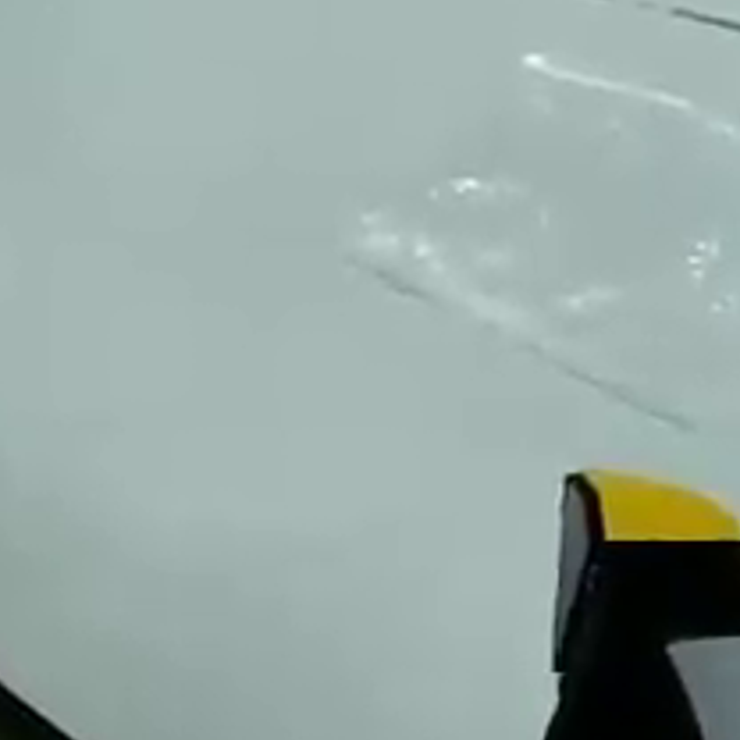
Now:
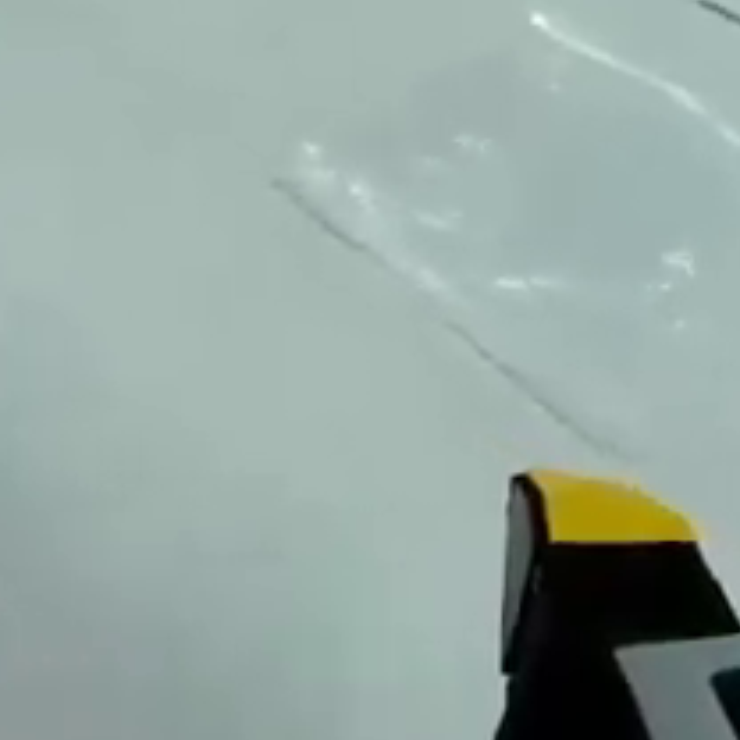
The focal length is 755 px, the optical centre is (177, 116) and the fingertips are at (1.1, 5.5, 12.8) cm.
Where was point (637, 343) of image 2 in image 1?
[692, 332]
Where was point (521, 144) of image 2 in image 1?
[545, 174]
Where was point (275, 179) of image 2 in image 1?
[345, 256]
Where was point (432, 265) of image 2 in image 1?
[496, 300]
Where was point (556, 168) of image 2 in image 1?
[582, 192]
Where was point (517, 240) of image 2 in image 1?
[566, 261]
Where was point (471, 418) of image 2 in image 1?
[559, 427]
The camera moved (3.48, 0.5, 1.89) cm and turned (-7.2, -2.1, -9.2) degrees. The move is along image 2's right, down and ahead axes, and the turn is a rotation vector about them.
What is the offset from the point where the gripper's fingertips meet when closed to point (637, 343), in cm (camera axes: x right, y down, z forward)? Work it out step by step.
In image 1: (692, 332)
Lens distortion: too large to triangulate
Estimated depth ≈ 23.3 cm
Right of the camera ≈ 17.1 cm
Down from the camera ≈ 8.5 cm
Offset = (right, down, depth) - fingertips = (17.1, 8.5, 23.3) - (1.1, 5.5, 12.8) = (16.0, 3.0, 10.5) cm
Would closing now pinch that exact spot? no
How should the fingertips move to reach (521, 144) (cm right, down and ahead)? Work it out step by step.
In image 1: (545, 174)
Lens distortion: too large to triangulate
Estimated depth ≈ 32.1 cm
Right of the camera ≈ 15.8 cm
Down from the camera ≈ 1.3 cm
Offset = (right, down, depth) - fingertips = (15.8, 1.3, 32.1) - (1.1, 5.5, 12.8) = (14.7, -4.2, 19.3) cm
Would closing now pinch that exact spot? no
